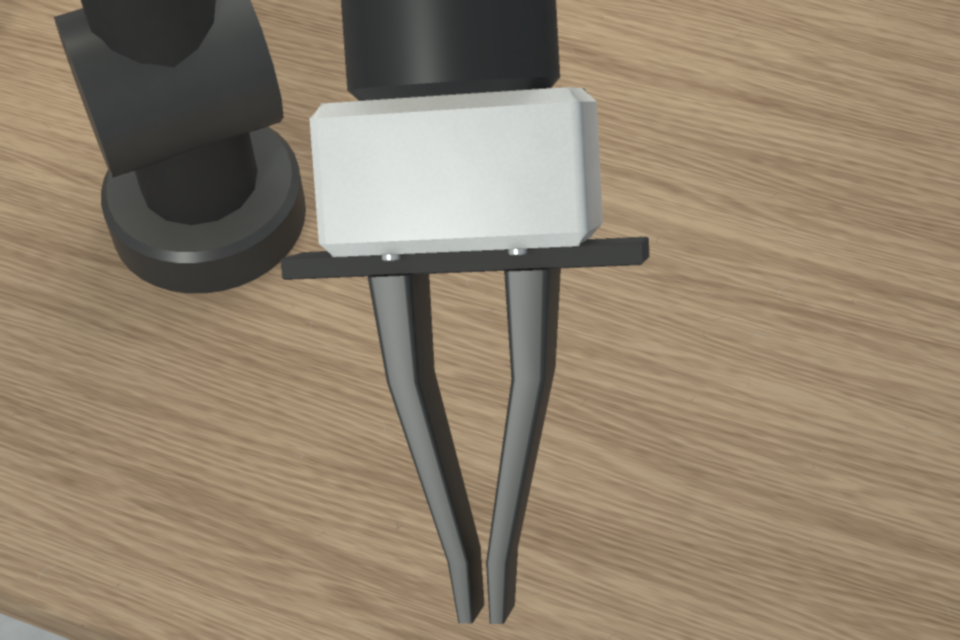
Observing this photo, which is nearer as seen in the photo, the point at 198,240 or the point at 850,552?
the point at 850,552

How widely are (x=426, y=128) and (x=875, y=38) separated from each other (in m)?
0.62

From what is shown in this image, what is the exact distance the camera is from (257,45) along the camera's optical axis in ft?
2.48

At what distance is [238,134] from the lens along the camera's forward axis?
31.26 inches

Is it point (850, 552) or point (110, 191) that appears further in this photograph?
point (110, 191)

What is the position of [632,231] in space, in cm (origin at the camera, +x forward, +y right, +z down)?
(86.7, 8.5, -4.9)

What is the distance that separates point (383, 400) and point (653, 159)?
22.1 cm

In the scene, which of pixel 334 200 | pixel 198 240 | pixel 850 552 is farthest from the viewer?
pixel 198 240

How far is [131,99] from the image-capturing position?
2.441 ft

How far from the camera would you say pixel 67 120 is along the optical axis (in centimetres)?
93.1

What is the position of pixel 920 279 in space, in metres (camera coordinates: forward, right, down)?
(0.841, 0.237, -0.022)

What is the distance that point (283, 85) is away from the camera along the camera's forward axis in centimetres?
94.3

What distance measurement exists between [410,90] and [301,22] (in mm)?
606

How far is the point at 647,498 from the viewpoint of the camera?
0.77 m

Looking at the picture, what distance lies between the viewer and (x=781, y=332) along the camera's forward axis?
82.4cm

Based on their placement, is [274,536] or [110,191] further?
[110,191]

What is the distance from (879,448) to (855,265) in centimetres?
11.6

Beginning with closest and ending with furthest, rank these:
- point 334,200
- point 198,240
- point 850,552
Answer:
point 334,200, point 850,552, point 198,240

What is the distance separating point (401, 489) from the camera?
2.542 feet

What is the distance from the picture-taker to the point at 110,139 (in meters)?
0.75

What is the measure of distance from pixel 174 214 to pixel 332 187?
441mm

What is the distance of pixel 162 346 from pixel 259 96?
15.2cm

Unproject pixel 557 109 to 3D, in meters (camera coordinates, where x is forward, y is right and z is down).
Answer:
(0.393, 0.019, -0.053)
